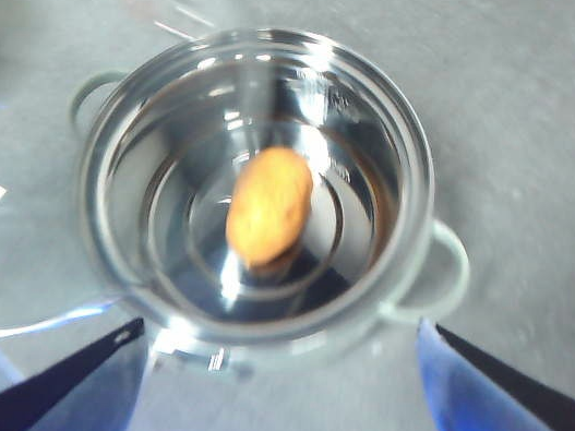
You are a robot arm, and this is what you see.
Q1. What direction, left or right, puts the gripper in line with the potato?
A1. Left.

Q2. How far in the gripper's pointing direction does the potato lie beyond the fingertips?
A2. 0.213 meters.

